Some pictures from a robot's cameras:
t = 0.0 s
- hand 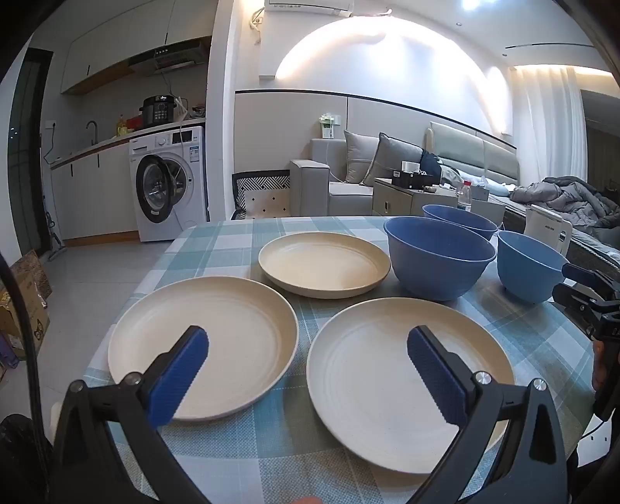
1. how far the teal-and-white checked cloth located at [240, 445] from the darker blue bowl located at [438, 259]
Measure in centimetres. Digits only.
25.1
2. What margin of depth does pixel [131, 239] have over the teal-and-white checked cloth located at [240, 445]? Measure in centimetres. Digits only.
153.0
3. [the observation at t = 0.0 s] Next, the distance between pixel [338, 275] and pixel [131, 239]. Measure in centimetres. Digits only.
206.2
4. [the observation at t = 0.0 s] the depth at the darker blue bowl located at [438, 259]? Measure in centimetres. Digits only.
22.8
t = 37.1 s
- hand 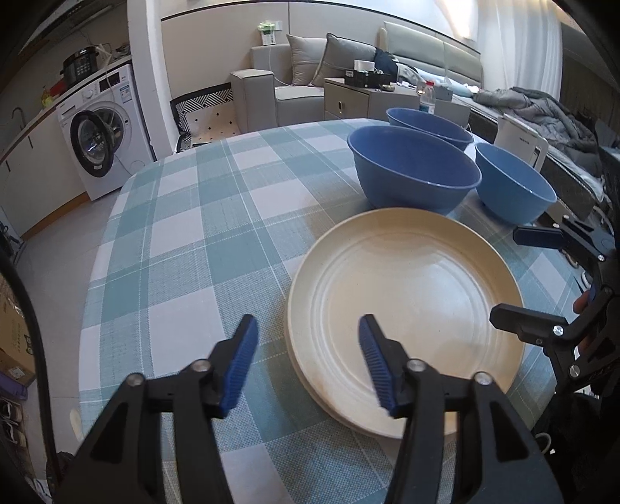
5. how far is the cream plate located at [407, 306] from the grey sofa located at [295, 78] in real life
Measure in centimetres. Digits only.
192.1
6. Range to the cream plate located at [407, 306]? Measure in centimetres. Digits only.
18.9
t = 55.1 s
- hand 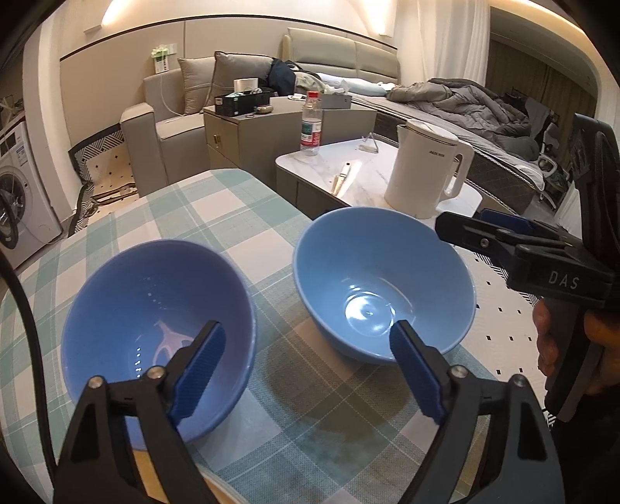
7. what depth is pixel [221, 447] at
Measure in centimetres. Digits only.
14.5
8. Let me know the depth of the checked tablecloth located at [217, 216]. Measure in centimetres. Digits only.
35.7
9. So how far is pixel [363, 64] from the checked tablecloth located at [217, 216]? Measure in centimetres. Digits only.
286.0
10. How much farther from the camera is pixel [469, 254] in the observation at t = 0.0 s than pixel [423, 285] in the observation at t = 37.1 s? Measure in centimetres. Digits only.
11.0
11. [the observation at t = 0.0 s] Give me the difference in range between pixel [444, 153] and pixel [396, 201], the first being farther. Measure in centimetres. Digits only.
101.3
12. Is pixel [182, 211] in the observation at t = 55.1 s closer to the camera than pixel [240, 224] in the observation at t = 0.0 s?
yes
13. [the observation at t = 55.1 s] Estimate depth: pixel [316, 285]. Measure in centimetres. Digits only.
21.5
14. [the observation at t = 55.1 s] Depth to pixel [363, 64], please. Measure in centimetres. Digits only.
203.6
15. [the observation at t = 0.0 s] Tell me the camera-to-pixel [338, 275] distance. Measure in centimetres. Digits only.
35.4
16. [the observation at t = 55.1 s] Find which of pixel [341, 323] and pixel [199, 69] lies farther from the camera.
pixel [199, 69]
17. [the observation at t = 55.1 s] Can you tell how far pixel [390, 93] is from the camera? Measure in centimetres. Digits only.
169.5
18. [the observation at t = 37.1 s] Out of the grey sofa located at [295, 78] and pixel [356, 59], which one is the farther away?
grey sofa located at [295, 78]
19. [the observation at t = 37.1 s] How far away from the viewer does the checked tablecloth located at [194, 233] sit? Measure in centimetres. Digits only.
27.2
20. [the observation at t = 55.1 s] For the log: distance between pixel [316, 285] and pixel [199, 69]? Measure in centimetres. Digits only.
174.5
